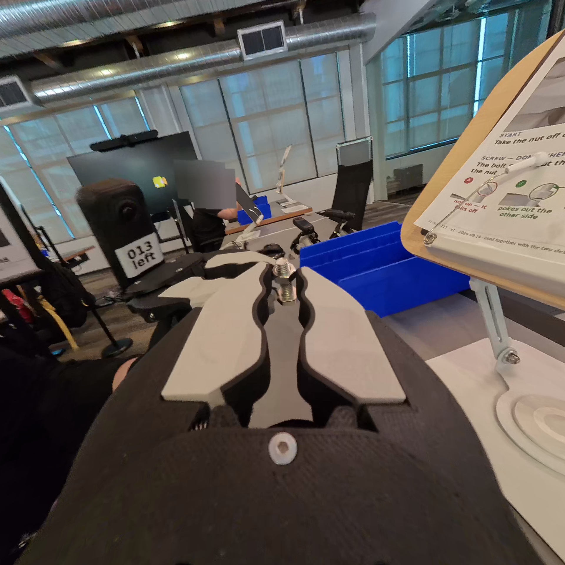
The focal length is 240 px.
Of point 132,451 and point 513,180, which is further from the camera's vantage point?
point 513,180

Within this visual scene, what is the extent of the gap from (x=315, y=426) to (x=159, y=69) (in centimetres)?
494.7

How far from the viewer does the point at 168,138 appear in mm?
3349

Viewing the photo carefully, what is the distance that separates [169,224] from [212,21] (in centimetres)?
309.8

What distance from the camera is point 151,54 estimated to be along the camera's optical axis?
11.758 feet

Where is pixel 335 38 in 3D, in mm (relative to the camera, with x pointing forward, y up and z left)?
(3725, 3827, -825)

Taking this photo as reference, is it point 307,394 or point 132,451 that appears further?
point 307,394

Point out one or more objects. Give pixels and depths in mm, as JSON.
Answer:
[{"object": "nut", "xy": [283, 273], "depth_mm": 134}, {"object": "grey table", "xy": [428, 324], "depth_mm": 375}]

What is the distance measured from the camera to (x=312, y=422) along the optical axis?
273 millimetres

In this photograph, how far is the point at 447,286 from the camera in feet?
1.357

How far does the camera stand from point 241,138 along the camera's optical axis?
460.2cm

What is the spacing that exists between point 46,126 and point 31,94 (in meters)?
0.771

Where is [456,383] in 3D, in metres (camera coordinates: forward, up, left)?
(0.273, -0.117, -0.200)

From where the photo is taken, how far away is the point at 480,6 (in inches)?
148.19

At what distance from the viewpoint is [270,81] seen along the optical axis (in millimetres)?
4319

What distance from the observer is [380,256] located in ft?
1.918

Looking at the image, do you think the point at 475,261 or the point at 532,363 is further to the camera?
the point at 532,363

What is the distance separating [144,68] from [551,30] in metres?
4.433
